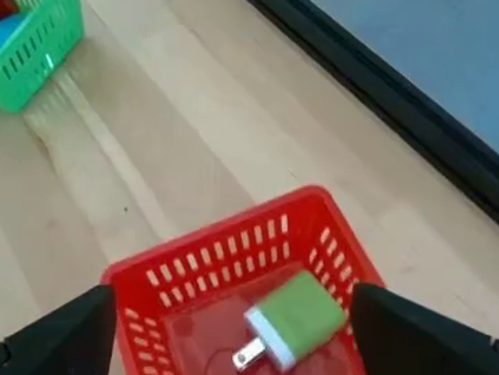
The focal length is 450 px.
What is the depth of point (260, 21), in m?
0.336
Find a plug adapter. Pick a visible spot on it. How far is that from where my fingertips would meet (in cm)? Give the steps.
Where the fingertips would meet: at (241, 305), depth: about 10.9 cm
Plug adapter: at (292, 321), depth: about 21.1 cm
Forward = object depth - fingertip depth = 21.1 - 10.9 = 10.2 cm
Right of the fingertips: about 3.4 cm
Down from the fingertips: about 2.5 cm
Distance = sqrt(forward^2 + right^2 + down^2) = sqrt(10.2^2 + 3.4^2 + 2.5^2) = 11.0 cm
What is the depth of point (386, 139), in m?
0.282
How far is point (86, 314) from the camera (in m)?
0.087
